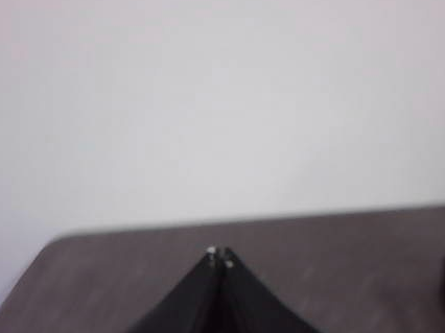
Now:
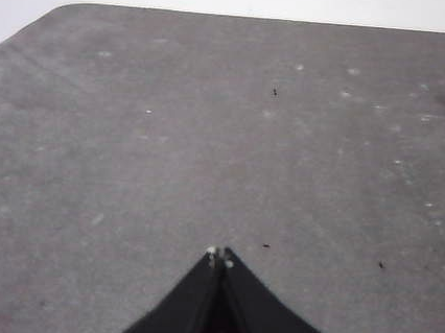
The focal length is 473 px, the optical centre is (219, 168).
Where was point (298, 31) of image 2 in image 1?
[254, 234]
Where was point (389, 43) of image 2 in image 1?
[331, 234]
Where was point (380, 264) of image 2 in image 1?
out of view
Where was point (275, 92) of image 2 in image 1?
hidden
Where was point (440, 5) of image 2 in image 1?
[366, 191]
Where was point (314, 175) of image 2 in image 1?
out of view
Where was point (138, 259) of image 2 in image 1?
out of view
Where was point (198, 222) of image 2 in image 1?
out of view
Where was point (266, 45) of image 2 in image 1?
hidden
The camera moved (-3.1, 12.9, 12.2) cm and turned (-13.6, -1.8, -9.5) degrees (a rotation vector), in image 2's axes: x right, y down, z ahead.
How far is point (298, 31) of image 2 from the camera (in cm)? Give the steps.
Match in image 1: (254, 234)
Lens distortion: small
Without the rotation = (254, 234) rotated by (13.6, 1.8, 9.5) degrees = (267, 128)
Disparity in y = 128 − 31 = 97 px
Pixels from centre = 128 − 168 = -40 px
Depth = (focal length × move down − pixels from centre × move ahead) ÷ disparity = (473 × 12.9 − (-40) × 12.2) ÷ 97 = (6101.7 − (-488)) ÷ 97 = 6589.7 ÷ 97 = 67.9 cm
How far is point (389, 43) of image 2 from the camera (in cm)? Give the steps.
Match in image 1: (331, 234)
Lens distortion: small
Without the rotation = (331, 234) rotated by (13.6, 1.8, 9.5) degrees = (343, 141)
Disparity in y = 141 − 43 = 98 px
Pixels from centre = 141 − 168 = -27 px
Depth = (focal length × move down − pixels from centre × move ahead) ÷ disparity = (473 × 12.9 − (-27) × 12.2) ÷ 98 = (6101.7 − (-329.4)) ÷ 98 = 6431.1 ÷ 98 = 65.6 cm
